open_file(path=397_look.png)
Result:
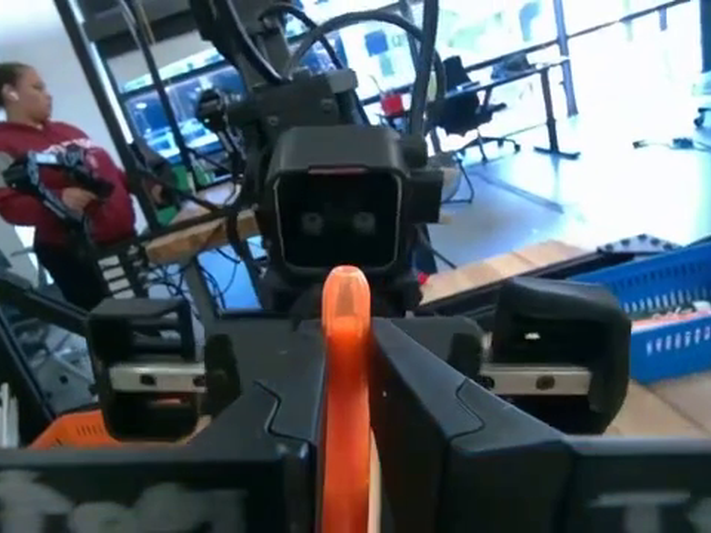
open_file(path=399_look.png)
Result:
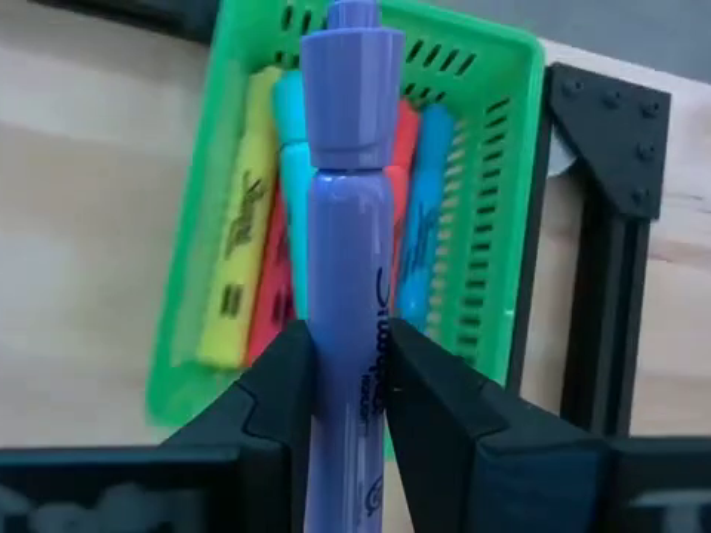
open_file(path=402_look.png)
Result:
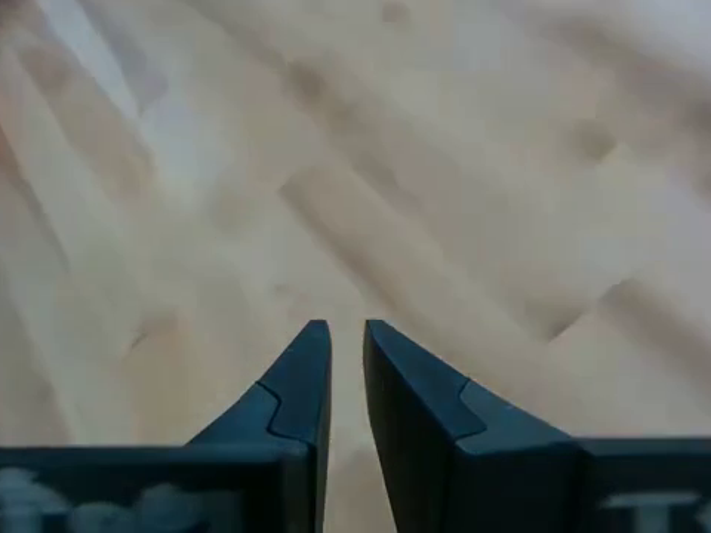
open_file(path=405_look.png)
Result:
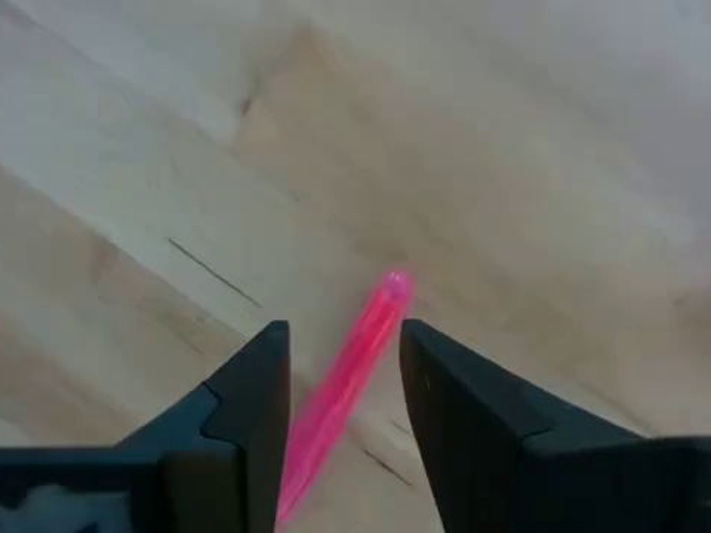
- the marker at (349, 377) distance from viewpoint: 15 centimetres
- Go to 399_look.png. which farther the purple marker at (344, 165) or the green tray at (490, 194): The green tray
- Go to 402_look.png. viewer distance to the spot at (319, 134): 28 centimetres
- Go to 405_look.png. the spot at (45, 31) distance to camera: 15 centimetres
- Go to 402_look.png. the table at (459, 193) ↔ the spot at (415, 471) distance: 19 centimetres
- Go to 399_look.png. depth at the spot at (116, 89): 20 centimetres
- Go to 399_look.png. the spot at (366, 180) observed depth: 9 centimetres
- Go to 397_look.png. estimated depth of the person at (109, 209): 166 centimetres
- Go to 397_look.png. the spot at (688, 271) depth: 49 centimetres
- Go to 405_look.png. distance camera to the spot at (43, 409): 16 centimetres
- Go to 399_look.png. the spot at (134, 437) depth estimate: 19 centimetres
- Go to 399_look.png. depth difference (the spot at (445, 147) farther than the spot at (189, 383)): 5 centimetres
